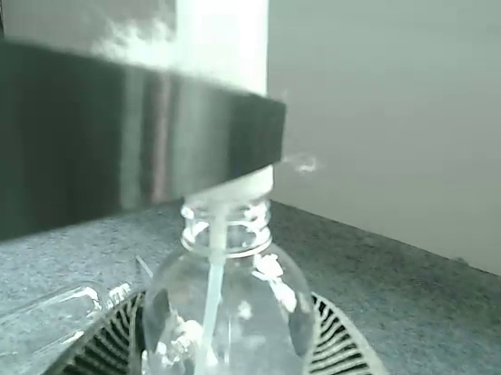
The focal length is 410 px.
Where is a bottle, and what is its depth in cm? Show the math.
Location: (251, 364)
Edge pixels: (143, 316), (310, 295)
Span in the image = sqrt((310 - 143)**2 + (316 - 295)**2) = 168 px
Actual span ~ 4.5 cm
Distance = focal length * actual span / span in the image = 410 * 4.5 / 168 = 11.0 cm
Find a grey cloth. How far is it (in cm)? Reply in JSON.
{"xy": [427, 310], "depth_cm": 34.2}
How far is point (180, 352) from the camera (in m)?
0.10
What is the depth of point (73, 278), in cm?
32.7
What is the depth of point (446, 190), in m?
0.40
